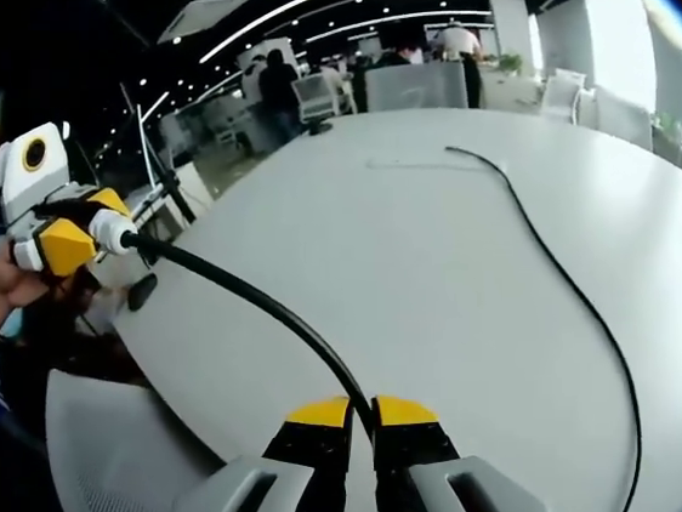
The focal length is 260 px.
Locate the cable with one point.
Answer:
[263, 302]

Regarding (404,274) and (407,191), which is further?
(407,191)

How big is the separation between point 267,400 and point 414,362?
0.494 ft

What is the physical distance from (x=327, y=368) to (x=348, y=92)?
3.218 metres

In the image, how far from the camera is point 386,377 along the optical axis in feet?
0.688

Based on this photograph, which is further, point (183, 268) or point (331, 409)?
point (183, 268)

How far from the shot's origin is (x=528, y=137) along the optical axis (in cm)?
51.3

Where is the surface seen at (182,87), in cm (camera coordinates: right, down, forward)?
(-295.4, -316.6, 330.9)

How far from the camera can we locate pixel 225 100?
11.513 ft

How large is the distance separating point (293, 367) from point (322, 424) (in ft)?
0.605

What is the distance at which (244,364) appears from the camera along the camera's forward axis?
0.262m

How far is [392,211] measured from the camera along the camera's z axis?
0.396 m

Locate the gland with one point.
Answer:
(108, 229)

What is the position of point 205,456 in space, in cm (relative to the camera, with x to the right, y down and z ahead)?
(-15.6, 21.9, 19.0)

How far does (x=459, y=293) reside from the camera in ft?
0.827

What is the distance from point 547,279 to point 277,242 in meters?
0.402

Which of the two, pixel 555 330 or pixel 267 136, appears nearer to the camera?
pixel 555 330

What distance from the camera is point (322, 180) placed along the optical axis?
1.852ft

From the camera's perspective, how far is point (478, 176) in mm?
413
